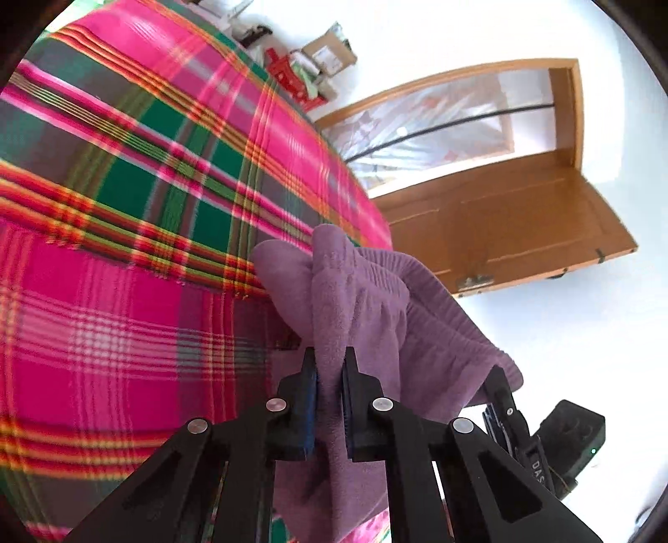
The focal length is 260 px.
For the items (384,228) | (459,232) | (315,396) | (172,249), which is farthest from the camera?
(459,232)

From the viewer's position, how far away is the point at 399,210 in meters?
1.725

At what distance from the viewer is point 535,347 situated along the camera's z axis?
1.048 meters

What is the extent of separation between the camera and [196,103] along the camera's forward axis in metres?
0.170

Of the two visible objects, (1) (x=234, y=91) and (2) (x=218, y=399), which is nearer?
(2) (x=218, y=399)

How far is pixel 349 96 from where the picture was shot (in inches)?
40.80

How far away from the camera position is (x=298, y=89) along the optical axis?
0.797 metres

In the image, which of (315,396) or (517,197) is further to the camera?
(517,197)

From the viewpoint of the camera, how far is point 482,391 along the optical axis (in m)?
0.168

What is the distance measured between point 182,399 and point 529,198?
69.27 inches

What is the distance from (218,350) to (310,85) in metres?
1.052

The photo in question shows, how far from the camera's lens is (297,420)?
7.7cm

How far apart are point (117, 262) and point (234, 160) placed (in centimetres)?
15.0

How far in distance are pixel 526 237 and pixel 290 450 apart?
1453 mm

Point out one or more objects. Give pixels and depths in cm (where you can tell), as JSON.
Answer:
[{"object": "wooden door", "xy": [501, 217], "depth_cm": 120.5}, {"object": "purple fleece garment", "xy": [375, 293]}]

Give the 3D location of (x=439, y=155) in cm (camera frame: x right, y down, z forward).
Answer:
(77.8, -95.5, 157.5)

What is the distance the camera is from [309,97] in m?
0.811

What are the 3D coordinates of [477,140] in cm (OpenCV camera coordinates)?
(103.3, -104.0, 139.6)
